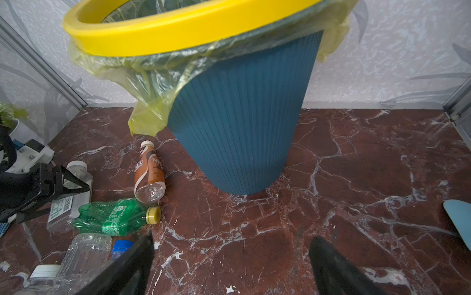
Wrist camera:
### To pick up the green bottle, how wide is it across in mm? Digits only.
68

### Which one is closer to the lens, the white cap near (76, 163) or the green bottle, in this image?
green bottle

### Compute the depth of the bin near (226, 81) in camera coordinates. In mm, please. Digits only.
129

